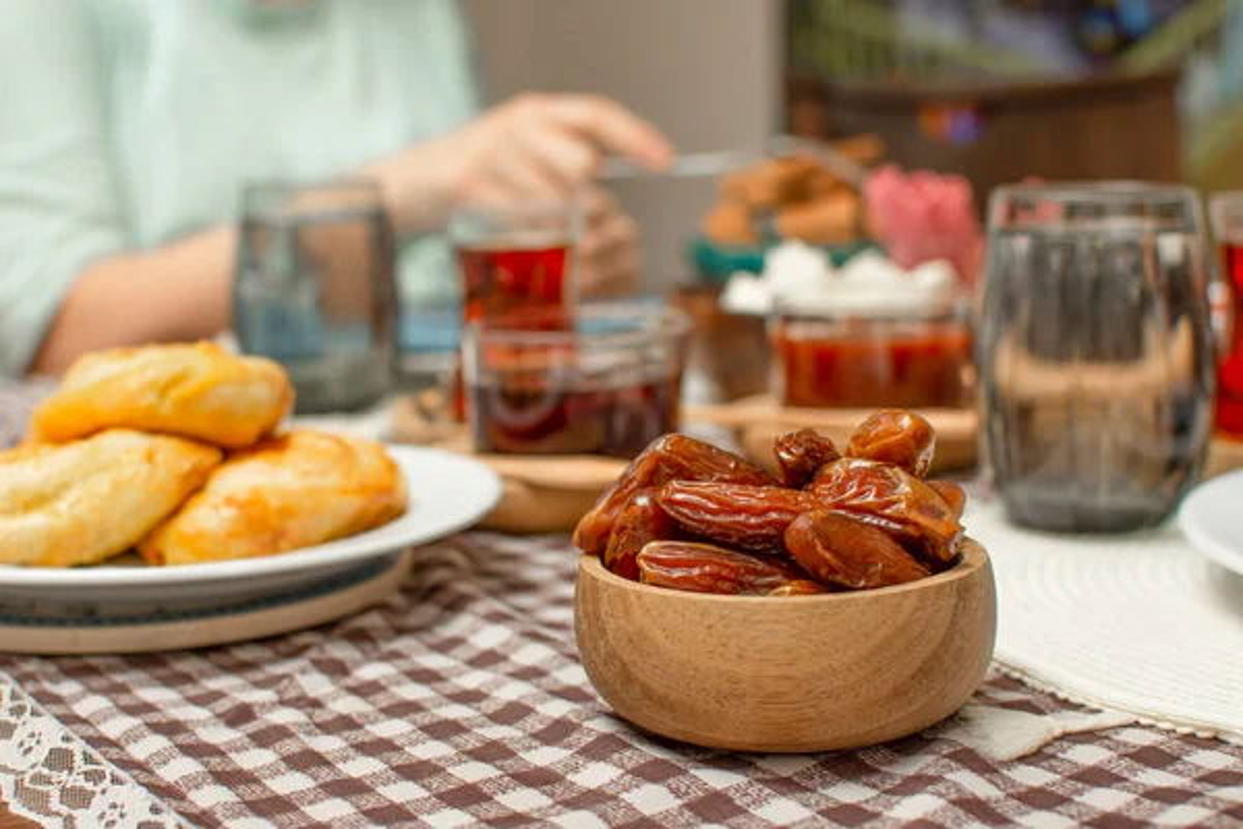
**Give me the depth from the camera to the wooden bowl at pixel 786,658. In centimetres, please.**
It's about 60.3 centimetres away.

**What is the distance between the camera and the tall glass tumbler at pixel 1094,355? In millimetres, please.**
Roughly 795 millimetres.

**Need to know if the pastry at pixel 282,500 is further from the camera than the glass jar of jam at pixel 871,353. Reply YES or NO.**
NO

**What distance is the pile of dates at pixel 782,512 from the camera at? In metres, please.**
The depth is 0.623 metres.

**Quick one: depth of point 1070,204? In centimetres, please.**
The depth is 80.1 centimetres.

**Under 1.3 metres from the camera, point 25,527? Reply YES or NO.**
YES

